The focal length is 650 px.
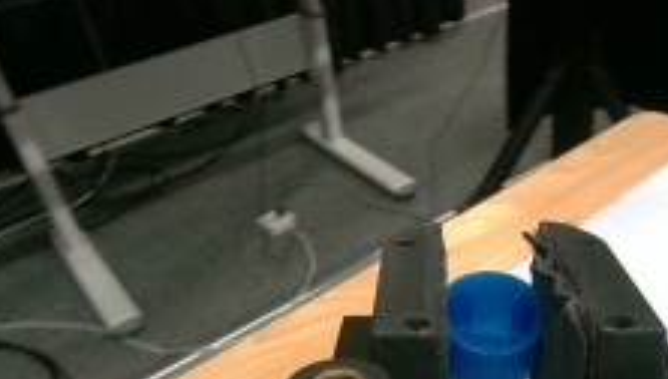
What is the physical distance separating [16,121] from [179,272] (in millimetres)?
456

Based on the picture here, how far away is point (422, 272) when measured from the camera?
0.090 metres

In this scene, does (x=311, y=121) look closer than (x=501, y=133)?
No

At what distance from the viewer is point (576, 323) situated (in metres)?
0.074

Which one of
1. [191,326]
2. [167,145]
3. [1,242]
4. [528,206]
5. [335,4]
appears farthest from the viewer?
[335,4]

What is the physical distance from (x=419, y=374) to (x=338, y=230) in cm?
154.5

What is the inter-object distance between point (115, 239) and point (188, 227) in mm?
180

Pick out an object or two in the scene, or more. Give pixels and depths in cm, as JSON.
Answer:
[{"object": "blue-capped tube", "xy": [488, 335], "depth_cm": 9.1}]

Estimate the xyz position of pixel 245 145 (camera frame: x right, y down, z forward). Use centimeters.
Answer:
(-26.2, -12.8, 207.4)

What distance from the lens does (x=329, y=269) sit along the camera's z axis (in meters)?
1.490

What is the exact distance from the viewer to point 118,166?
2.049 metres

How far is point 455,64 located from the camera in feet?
7.844

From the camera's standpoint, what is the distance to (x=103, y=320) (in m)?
1.409

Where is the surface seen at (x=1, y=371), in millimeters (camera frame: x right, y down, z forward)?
(-662, 370, 1375)

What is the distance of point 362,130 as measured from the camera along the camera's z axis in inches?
80.18

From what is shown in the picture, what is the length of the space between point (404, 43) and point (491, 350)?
259.6 cm

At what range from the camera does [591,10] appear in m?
1.411

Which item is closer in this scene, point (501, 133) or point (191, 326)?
point (191, 326)
